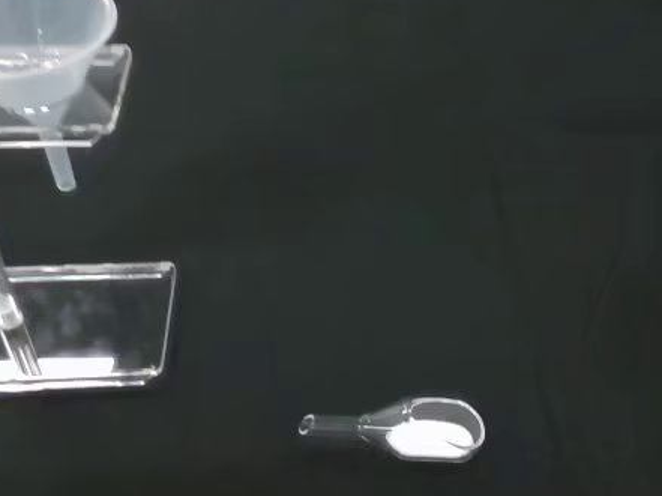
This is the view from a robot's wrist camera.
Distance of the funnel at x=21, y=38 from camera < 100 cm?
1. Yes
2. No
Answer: 1
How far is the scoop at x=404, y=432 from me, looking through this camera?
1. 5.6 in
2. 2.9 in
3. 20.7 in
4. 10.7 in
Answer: 3
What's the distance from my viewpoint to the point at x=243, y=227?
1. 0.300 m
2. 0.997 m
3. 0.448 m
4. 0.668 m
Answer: 4
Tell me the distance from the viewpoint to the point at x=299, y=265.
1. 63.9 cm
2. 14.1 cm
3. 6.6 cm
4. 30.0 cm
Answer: 1
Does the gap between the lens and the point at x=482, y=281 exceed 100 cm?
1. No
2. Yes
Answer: 1
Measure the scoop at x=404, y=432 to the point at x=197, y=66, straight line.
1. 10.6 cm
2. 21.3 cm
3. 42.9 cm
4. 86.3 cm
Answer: 3
